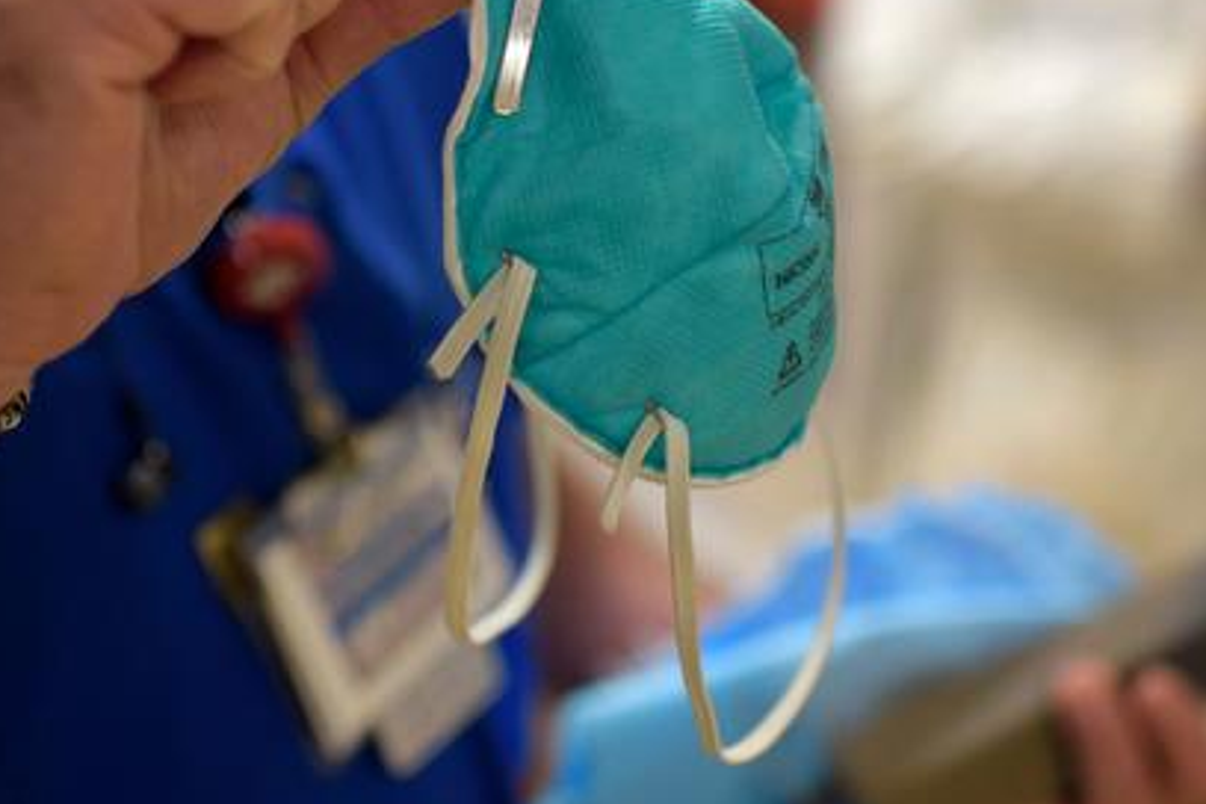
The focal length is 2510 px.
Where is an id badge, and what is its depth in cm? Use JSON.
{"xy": [376, 592], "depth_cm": 79.9}
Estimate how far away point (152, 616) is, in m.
0.734
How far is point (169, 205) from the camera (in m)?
0.582
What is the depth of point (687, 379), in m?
0.619
